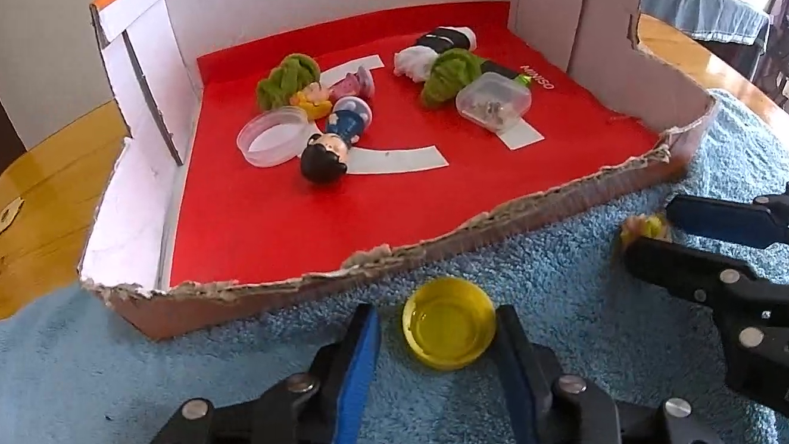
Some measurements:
Turning the picture a quarter turn counterclockwise, is the yellow cap seen at x=449, y=326 then below or above the figurine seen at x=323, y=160?
Answer:
above
Which side of the yellow cap seen at x=449, y=326 would I tap, left or right as seen in the image, to move it closer to the figurine?
Answer:
right
Which side of the photo, top or bottom, should a crop start from so that the figurine disappears before the yellow cap seen at x=449, y=326?
Answer:
top
